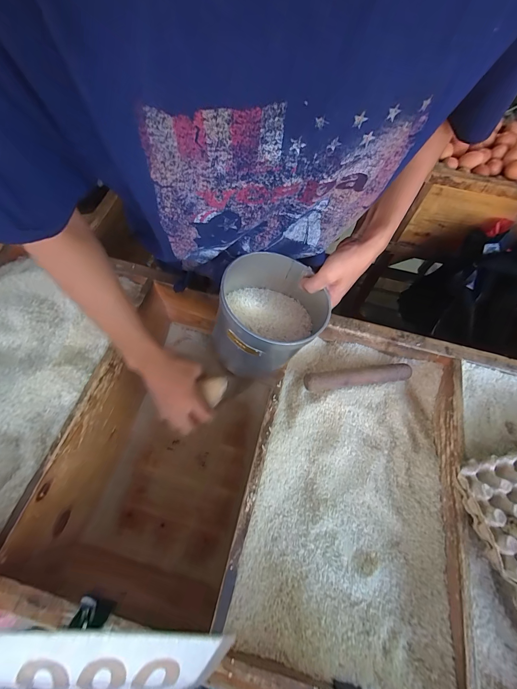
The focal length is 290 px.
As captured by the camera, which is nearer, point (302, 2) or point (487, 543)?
point (302, 2)

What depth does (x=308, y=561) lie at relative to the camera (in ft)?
1.38

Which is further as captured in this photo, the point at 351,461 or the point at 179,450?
the point at 179,450

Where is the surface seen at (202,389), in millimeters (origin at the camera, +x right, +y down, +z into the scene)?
(-92, 74, 475)

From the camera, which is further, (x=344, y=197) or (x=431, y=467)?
(x=431, y=467)

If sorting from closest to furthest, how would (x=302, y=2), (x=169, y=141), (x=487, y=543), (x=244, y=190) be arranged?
(x=302, y=2) → (x=169, y=141) → (x=244, y=190) → (x=487, y=543)

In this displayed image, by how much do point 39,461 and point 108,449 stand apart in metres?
0.15

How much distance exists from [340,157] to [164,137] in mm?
134

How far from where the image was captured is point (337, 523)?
0.45 m

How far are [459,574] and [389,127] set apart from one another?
0.52 metres

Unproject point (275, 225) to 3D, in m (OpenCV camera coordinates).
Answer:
(0.019, -0.132, 0.322)

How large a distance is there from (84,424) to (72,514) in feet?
0.57

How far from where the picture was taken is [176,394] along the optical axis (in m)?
0.46

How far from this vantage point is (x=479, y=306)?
0.76 metres

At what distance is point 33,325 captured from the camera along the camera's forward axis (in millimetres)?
507

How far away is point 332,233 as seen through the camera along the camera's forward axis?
34.4 centimetres

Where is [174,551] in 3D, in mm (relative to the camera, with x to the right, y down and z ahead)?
(-159, 394, 546)

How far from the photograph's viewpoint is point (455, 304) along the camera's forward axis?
0.80m

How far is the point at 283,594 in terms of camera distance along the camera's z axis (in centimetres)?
39.6

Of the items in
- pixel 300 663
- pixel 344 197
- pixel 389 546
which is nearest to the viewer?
pixel 344 197

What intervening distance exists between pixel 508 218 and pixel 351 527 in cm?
92.3

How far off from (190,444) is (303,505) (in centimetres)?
30.2

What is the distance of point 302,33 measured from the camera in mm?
163
